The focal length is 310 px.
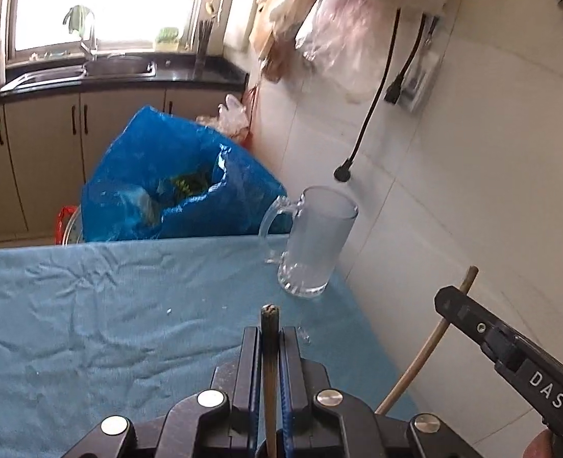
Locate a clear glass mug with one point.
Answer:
(317, 246)

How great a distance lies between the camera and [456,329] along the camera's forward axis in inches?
16.74

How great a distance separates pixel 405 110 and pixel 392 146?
7.5 cm

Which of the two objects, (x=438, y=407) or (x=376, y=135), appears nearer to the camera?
(x=438, y=407)

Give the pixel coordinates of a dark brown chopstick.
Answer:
(269, 373)

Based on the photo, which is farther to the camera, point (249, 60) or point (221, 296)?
point (249, 60)

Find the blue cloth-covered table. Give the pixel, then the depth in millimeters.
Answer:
[69,348], 296 millimeters

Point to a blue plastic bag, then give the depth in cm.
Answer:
(171, 179), 72.2 cm

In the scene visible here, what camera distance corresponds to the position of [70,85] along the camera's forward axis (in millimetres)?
955

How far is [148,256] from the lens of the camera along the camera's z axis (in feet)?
1.486

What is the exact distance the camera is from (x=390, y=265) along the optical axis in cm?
56.9

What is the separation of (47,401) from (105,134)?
120.3cm

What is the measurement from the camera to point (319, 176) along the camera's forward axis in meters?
0.787

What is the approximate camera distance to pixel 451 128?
0.425m

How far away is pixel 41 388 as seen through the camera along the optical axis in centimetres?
24.2

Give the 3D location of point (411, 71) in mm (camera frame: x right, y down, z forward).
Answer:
(228, -279, 468)

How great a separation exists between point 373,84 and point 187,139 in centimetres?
42.5

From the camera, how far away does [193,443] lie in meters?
0.058

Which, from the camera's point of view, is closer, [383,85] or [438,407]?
[438,407]

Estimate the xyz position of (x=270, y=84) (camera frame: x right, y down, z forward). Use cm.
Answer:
(-3.4, -51.6, 103.2)

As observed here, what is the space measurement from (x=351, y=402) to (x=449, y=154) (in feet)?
1.530
